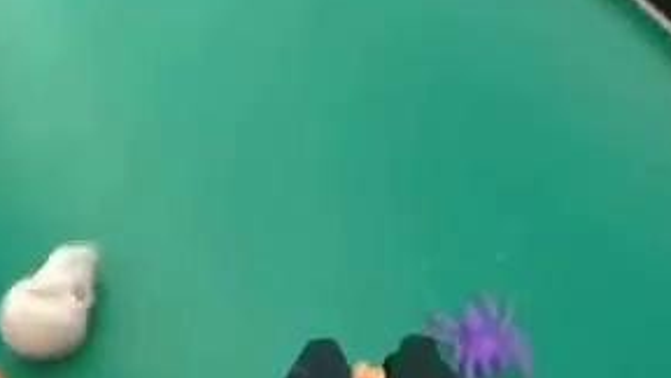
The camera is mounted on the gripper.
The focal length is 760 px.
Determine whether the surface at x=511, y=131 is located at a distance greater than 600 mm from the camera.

no

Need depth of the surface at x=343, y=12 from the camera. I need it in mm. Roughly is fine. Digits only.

312

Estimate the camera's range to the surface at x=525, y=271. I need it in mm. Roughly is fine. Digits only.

232

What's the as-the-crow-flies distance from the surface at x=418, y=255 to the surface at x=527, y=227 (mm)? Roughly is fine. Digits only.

38

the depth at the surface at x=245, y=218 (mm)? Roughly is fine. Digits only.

242

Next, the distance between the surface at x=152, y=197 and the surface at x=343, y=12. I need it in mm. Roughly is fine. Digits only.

117

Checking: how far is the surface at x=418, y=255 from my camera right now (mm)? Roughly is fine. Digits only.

235

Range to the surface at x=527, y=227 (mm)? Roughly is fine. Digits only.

244

